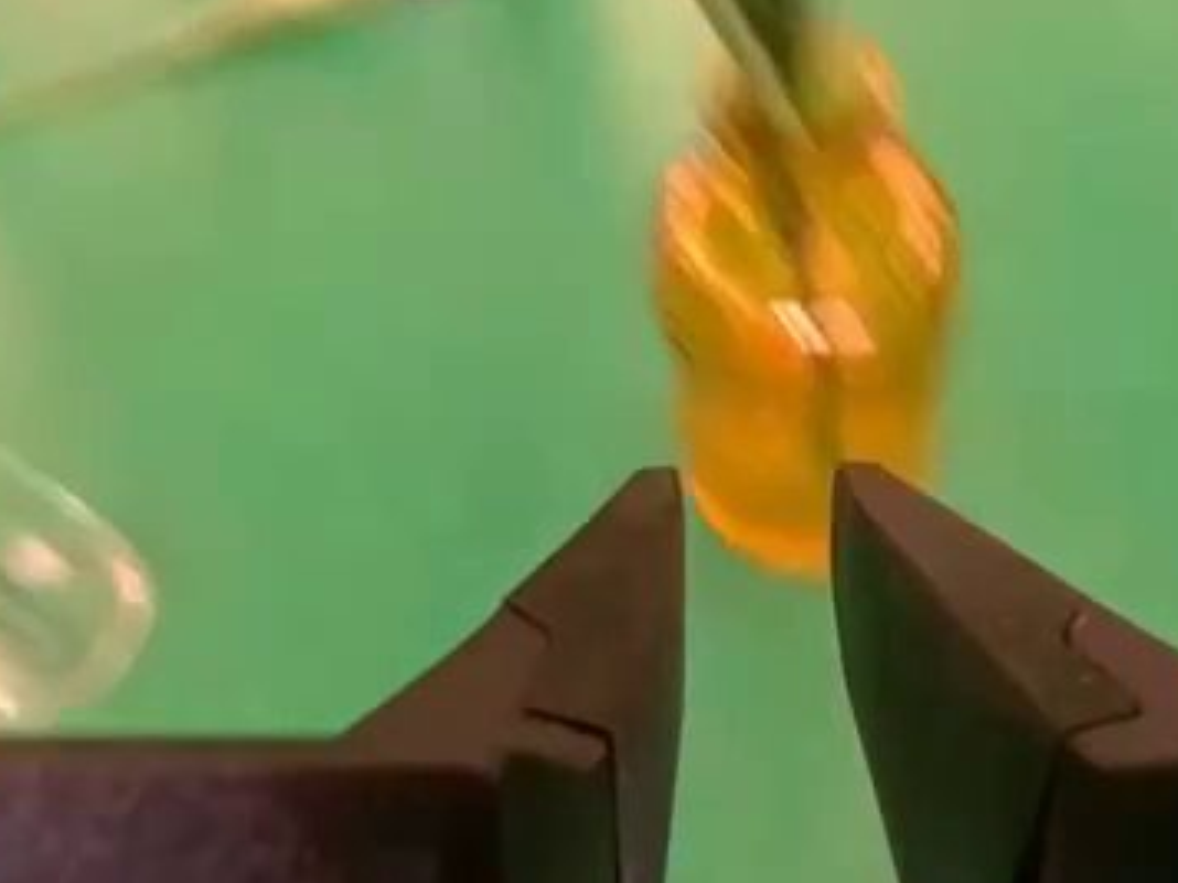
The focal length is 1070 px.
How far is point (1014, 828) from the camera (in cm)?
6.5
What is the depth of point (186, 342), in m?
0.336
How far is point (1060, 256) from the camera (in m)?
0.311
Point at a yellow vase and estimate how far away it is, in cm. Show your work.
Pixel: (809, 305)
Edges: (660, 312), (948, 312)
Apparent size = 948 - 660 = 288 px
True size ≈ 5.5 cm
Depth = focal length · true size / apparent size = 1070 · 5.5 / 288 = 20.4 cm
